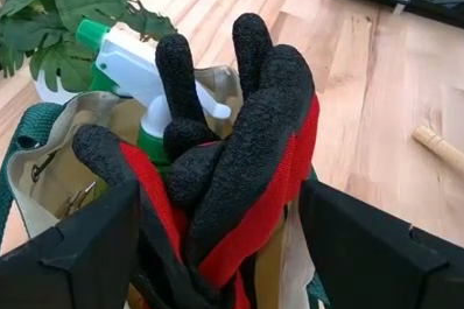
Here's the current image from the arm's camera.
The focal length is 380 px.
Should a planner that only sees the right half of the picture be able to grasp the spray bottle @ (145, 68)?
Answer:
no
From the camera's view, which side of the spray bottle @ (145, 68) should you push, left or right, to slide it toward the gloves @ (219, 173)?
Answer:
left
